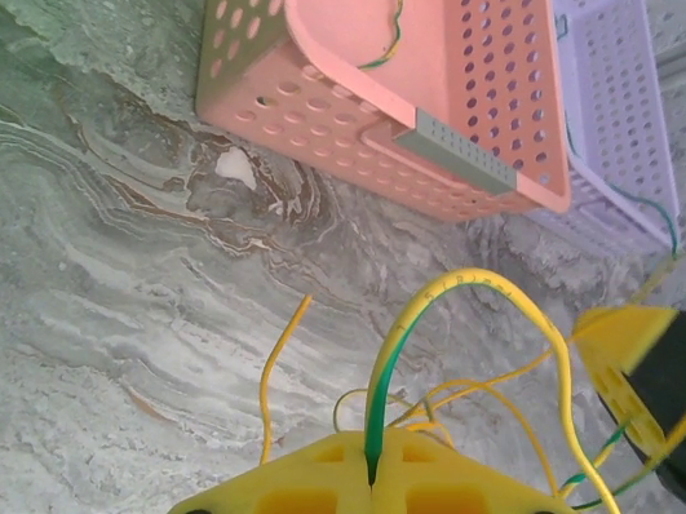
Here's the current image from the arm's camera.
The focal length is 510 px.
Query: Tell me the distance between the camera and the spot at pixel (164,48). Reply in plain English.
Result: Roughly 9.0in from the viewpoint.
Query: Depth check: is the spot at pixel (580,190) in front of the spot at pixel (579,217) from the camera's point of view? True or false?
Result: True
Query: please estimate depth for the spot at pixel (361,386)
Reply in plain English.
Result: It's about 10.4in away.
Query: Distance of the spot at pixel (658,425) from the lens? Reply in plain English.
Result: Estimated at 7.2in.
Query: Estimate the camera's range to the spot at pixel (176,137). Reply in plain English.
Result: Maybe 8.8in.
